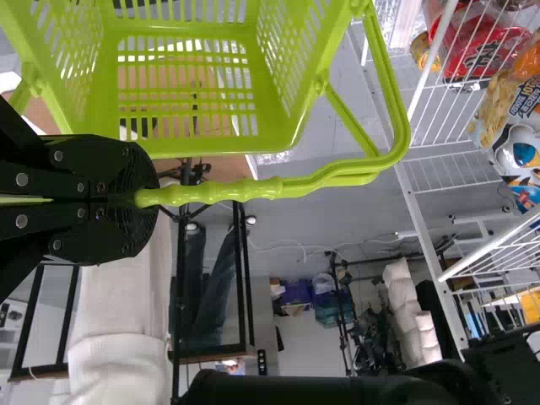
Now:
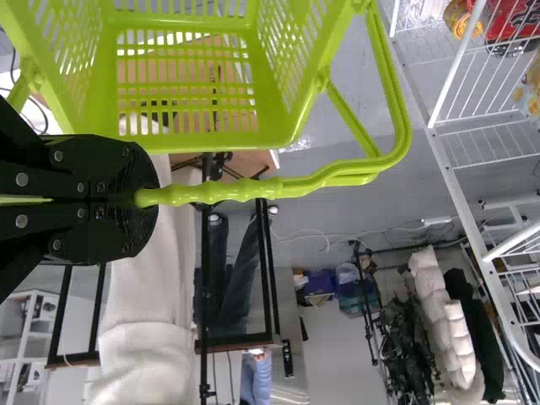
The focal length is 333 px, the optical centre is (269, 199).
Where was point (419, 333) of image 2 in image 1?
[392, 344]
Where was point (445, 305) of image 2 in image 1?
[417, 316]
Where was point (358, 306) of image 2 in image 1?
[333, 317]
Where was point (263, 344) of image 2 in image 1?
[237, 355]
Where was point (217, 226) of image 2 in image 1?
[194, 235]
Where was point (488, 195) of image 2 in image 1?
[458, 211]
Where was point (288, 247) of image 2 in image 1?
[266, 257]
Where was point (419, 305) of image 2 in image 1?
[392, 316]
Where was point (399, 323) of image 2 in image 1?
[372, 334]
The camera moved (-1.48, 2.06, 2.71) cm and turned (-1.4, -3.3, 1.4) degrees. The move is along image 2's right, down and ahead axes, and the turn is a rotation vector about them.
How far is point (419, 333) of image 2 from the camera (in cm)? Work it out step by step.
Match in image 1: (392, 344)
Lens distortion: small
Corrected for the turn = (392, 344) rotated by (1.4, 3.3, -1.4) degrees = (416, 334)
Disparity in x = 416 − 419 = -3 px, too small to triangulate
Depth ≈ 267.1 cm
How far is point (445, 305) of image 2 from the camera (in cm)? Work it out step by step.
Match in image 1: (417, 316)
Lens distortion: small
Corrected for the turn = (417, 316) rotated by (1.4, 3.3, -1.4) degrees = (442, 306)
Disparity in x = 442 − 445 = -3 px, too small to triangulate
Depth ≈ 256.9 cm
